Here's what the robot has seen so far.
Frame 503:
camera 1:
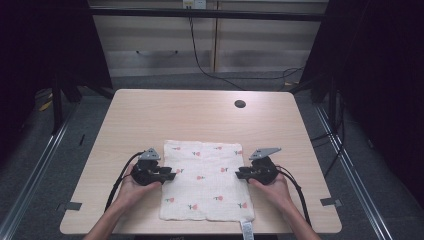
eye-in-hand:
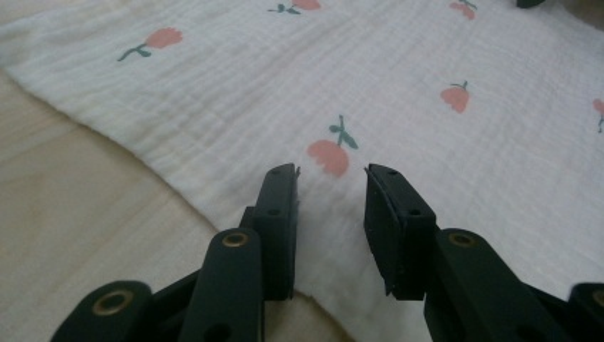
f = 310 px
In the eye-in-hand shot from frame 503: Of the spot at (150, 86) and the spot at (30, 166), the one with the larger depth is the spot at (150, 86).
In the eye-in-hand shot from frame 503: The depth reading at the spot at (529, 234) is 0.132 m.
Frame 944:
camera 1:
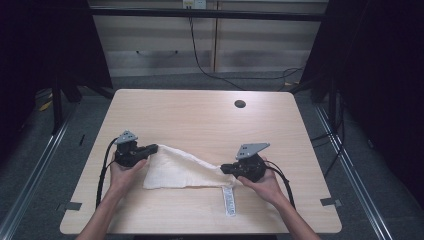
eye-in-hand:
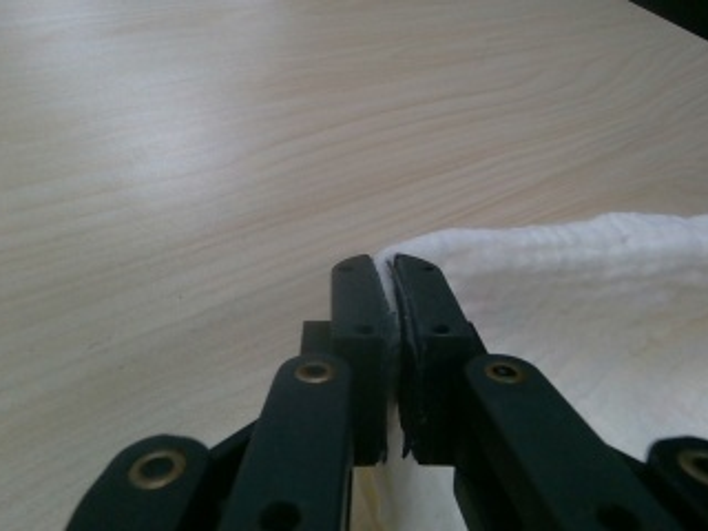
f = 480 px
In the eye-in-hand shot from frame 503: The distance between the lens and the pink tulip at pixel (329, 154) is 0.129 m.
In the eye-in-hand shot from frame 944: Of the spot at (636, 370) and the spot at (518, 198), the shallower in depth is the spot at (636, 370).
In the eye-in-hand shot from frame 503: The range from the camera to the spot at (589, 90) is 0.195 m.
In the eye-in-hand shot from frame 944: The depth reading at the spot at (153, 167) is 0.195 m.
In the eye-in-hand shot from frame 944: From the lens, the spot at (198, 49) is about 0.264 m away.
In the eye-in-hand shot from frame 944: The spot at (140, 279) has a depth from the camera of 0.159 m.
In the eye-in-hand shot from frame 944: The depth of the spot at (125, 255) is 0.164 m.
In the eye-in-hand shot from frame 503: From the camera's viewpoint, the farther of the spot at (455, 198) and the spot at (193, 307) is the spot at (455, 198).
